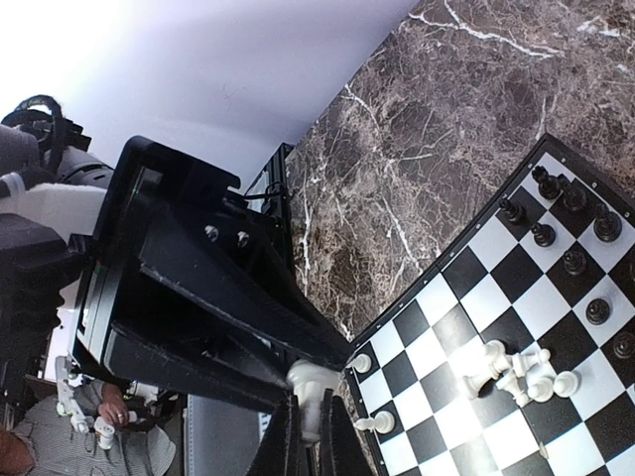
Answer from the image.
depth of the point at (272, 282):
5.4 inches
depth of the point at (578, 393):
5.6 inches
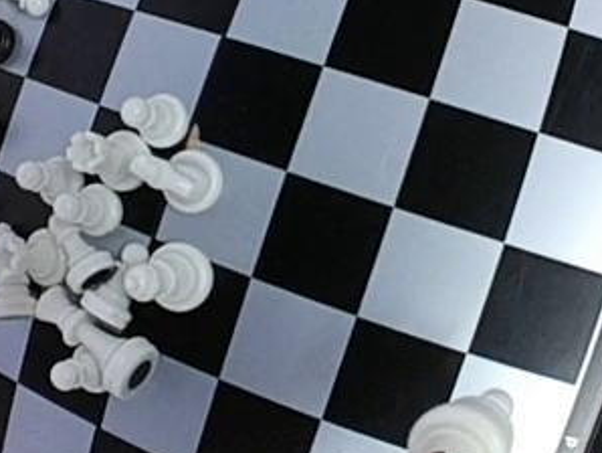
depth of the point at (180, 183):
7.7 inches
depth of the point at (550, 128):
7.0 inches
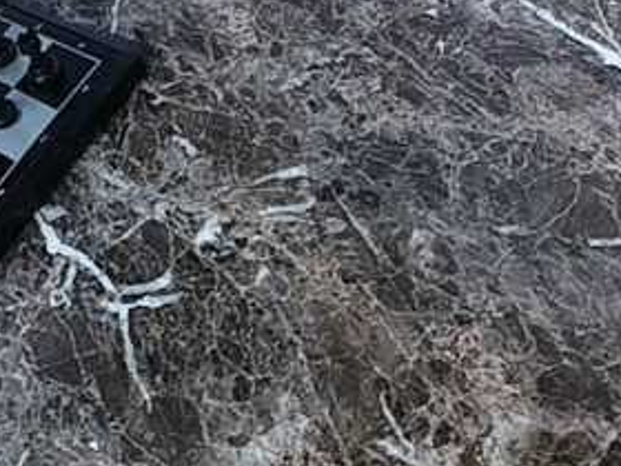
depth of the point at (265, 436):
11.0 inches
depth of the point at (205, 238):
12.5 inches
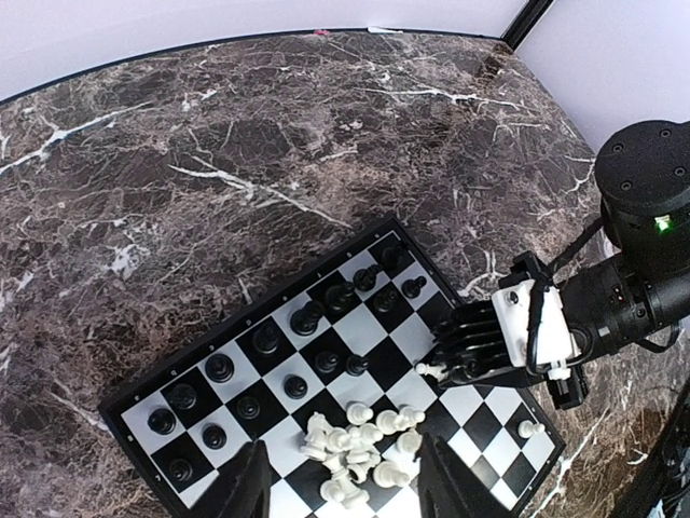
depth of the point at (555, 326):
6.7 inches
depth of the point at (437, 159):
15.3 inches
